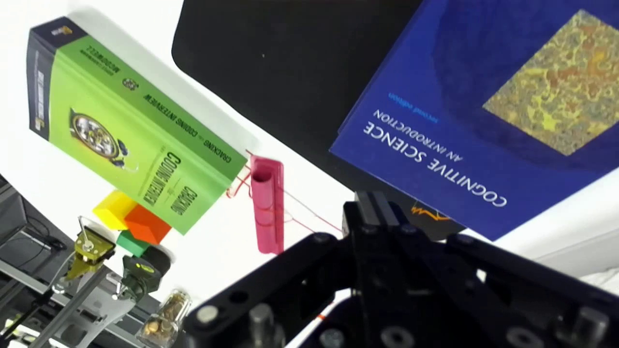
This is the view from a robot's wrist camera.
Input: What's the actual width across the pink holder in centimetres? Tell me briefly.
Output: The true width of the pink holder is 4.1 cm.
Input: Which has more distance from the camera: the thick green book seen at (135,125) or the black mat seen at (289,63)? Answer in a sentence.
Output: As for the black mat and the thick green book seen at (135,125), the farther away is the thick green book.
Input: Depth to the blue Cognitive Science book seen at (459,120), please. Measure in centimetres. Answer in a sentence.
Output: The blue Cognitive Science book seen at (459,120) has a depth from the camera of 24.9 cm.
